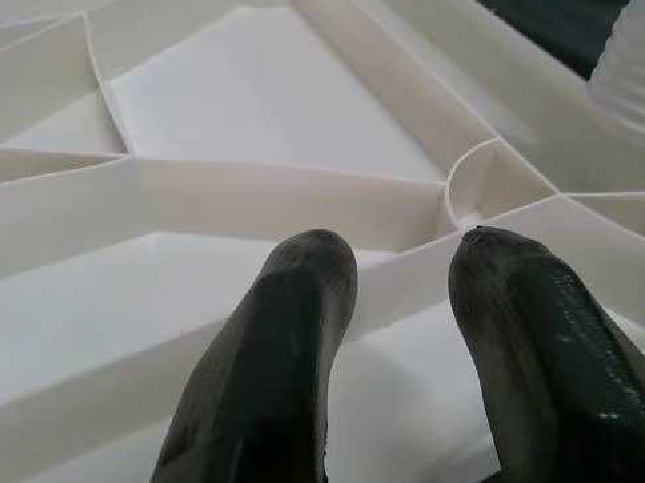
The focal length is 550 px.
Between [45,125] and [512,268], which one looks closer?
[512,268]

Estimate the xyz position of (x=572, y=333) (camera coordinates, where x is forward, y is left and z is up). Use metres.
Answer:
(0.061, -0.029, -0.011)

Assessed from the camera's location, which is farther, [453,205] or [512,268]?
[453,205]

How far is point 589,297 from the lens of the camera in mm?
68

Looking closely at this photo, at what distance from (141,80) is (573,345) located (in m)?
0.21

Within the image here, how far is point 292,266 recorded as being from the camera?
79mm

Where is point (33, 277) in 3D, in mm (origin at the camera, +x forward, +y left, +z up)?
(153, 80, -10)

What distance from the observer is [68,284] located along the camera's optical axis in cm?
15.2

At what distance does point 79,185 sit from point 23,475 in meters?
0.07

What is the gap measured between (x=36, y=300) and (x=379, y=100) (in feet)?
0.46

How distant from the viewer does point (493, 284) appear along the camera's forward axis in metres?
0.07

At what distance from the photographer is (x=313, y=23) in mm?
256

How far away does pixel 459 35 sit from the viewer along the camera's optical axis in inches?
8.98

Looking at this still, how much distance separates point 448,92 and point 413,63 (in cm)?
2.2

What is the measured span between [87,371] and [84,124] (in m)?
0.12

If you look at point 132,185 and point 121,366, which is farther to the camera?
point 132,185

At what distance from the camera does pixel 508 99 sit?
208 millimetres

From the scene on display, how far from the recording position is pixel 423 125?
194 millimetres

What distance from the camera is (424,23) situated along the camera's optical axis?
0.25 metres

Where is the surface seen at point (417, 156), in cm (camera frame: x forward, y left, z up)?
(19.3, -3.5, 3.1)

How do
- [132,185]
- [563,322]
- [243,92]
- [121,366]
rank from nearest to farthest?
[563,322] < [121,366] < [132,185] < [243,92]

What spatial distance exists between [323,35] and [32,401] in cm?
19.9

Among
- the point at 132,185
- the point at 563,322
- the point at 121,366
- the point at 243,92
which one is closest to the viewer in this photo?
the point at 563,322
